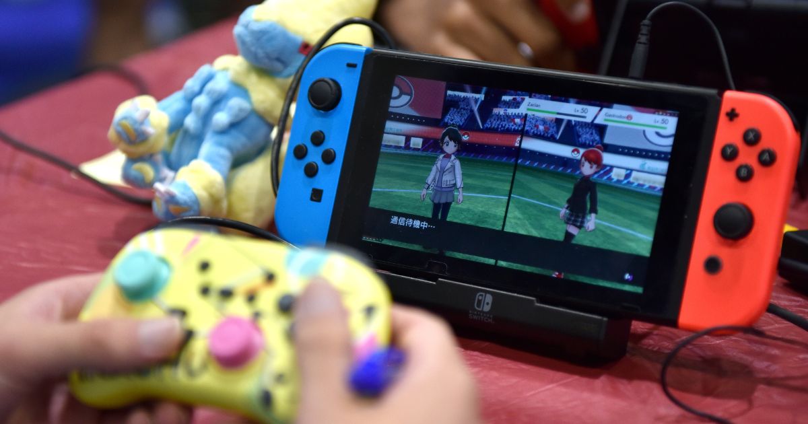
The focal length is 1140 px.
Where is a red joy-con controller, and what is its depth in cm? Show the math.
Location: (740, 214)
Edge pixels: (718, 324), (764, 96)
Size in the image = √((764 − 718)² + (324 − 96)²) = 233 px
Real size ≈ 10.2 cm
Distance = focal length × real size / size in the image = 1140 × 10.2 / 233 = 49.9 cm
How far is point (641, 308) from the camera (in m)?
0.50
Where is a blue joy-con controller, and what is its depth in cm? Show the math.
Location: (318, 145)
Edge pixels: (295, 243), (341, 44)
Size in the image = √((341 − 295)² + (243 − 44)²) = 204 px
Real size ≈ 10.1 cm
Distance = focal length × real size / size in the image = 1140 × 10.1 / 204 = 56.4 cm
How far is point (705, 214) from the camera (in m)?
0.50
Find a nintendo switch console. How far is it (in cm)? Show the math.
Location: (542, 186)
Edge pixels: (287, 153), (780, 222)
Size in the image = √((780 − 287)² + (222 − 153)²) = 498 px
Real size ≈ 22.9 cm
Distance = focal length × real size / size in the image = 1140 × 22.9 / 498 = 52.4 cm
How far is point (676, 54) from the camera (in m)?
0.72
